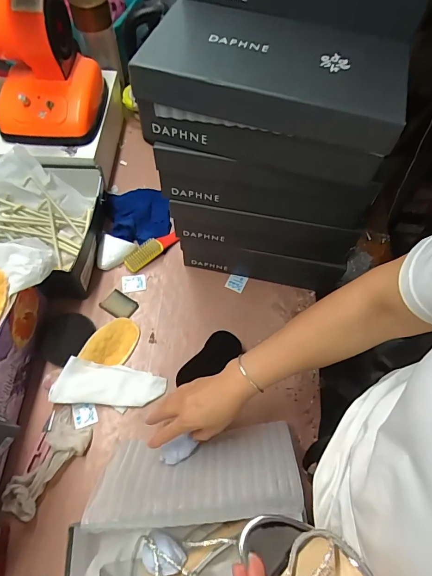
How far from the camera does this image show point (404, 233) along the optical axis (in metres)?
1.358

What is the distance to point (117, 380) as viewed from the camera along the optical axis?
0.589 m

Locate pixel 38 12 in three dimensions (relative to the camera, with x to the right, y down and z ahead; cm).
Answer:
(-28.8, -44.6, 58.8)

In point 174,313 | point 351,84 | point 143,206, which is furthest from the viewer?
point 143,206

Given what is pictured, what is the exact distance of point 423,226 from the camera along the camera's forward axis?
1.341 metres

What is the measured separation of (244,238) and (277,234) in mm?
58

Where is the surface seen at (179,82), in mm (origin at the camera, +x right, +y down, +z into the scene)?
(-40, -224, 394)

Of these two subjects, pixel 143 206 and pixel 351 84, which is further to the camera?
pixel 143 206

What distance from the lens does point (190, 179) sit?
51.2 cm

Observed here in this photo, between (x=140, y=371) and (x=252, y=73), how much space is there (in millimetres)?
475

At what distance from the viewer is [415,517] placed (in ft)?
0.818

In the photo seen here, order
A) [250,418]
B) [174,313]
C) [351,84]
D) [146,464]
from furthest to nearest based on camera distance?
[174,313]
[250,418]
[146,464]
[351,84]

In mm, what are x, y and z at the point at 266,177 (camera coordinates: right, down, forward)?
(67, -146, 476)

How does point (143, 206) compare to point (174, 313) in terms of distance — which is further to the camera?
point (143, 206)

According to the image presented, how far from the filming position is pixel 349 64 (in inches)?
16.19

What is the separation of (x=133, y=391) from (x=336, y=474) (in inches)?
13.33

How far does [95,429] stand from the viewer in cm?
56.8

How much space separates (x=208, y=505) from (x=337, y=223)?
16.75 inches

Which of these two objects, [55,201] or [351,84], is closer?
[351,84]

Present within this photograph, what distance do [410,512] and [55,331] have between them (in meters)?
0.561

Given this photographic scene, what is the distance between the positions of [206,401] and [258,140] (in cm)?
32.9

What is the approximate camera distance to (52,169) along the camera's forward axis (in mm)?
705

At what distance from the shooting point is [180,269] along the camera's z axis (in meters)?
0.717
